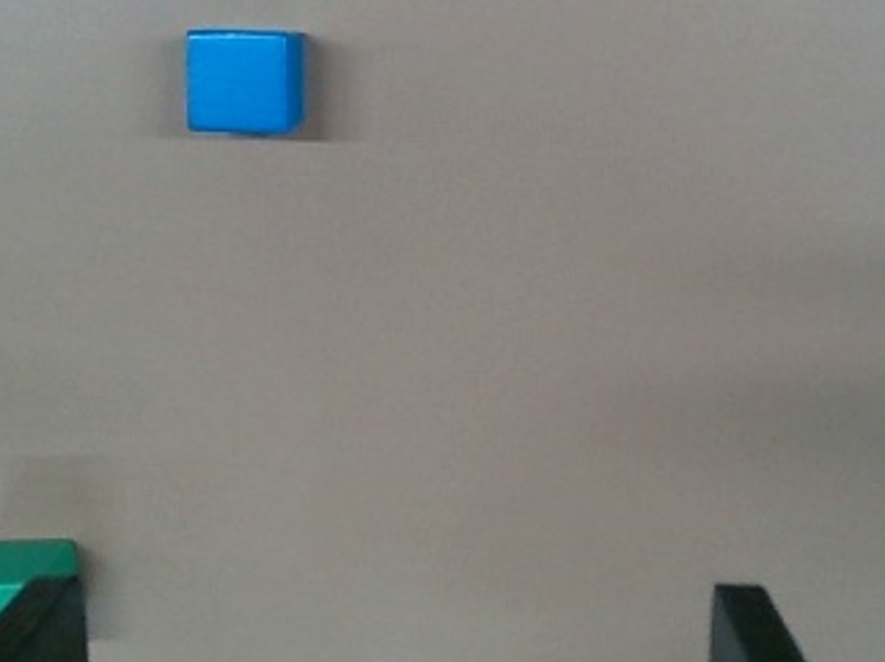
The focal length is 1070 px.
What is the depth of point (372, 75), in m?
0.57
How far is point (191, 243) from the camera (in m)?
0.58
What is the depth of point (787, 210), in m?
0.58
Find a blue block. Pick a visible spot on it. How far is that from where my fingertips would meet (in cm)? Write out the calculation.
Where the fingertips would meet: at (409, 611), depth ≈ 16.4 cm
Blue block: at (243, 75), depth ≈ 51.8 cm
Ahead = object depth - fingertip depth = 51.8 - 16.4 = 35.4 cm
Right of the fingertips ≈ -10.4 cm
Down from the fingertips ≈ -13.2 cm
Distance = √(ahead² + right² + down²) = √(35.4² + (-10.4)² + (-13.2)²) = 39.2 cm
